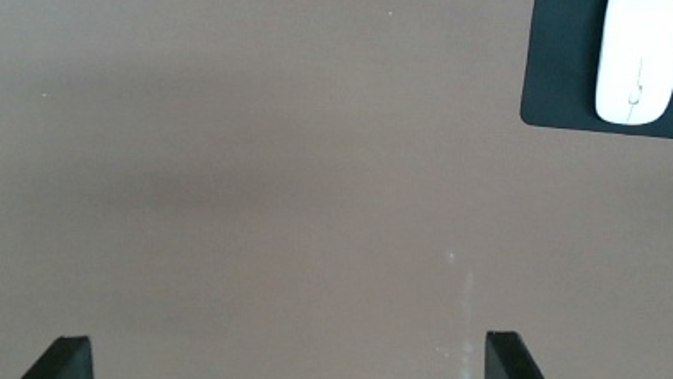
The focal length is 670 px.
What's the remaining forward stroke to the white mouse in metres?
roughly 0.341 m
How far do the fingertips need to slide left or right to match up with the white mouse in metres?
right 0.241 m
